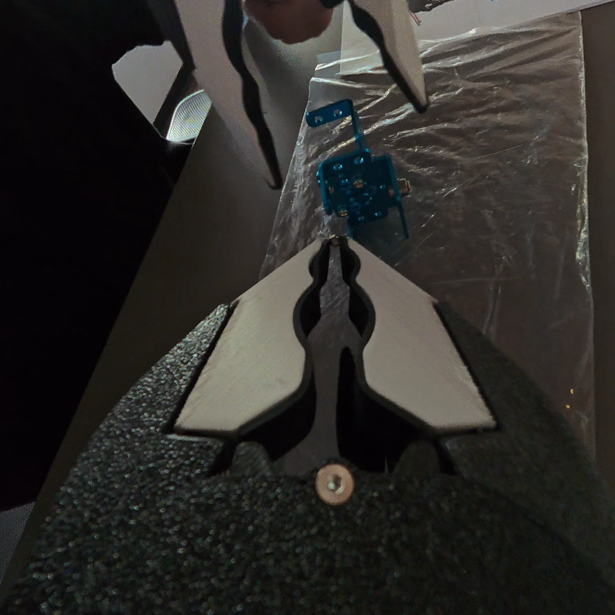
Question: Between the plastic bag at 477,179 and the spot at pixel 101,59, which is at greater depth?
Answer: spot at pixel 101,59

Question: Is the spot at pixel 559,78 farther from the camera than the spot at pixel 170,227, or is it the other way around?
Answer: spot at pixel 170,227

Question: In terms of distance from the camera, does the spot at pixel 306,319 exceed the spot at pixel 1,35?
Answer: nope

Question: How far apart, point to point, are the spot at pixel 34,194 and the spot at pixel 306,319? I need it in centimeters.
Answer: 23.6

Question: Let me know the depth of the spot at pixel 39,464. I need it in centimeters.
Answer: 26.4

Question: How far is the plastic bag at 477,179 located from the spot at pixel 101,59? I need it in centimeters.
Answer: 33.7

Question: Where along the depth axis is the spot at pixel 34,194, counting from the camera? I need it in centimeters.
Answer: 23.1

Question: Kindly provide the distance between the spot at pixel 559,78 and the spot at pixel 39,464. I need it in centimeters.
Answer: 42.1

